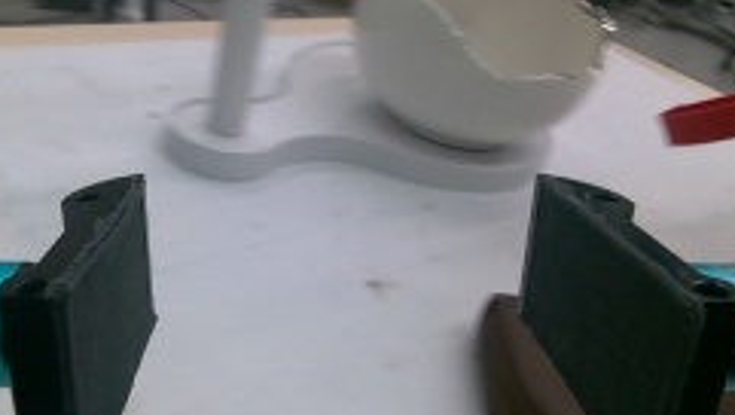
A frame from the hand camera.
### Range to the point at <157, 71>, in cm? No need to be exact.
39

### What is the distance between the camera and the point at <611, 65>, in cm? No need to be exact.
69

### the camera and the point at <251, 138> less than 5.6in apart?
nope

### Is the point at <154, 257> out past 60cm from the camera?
nope

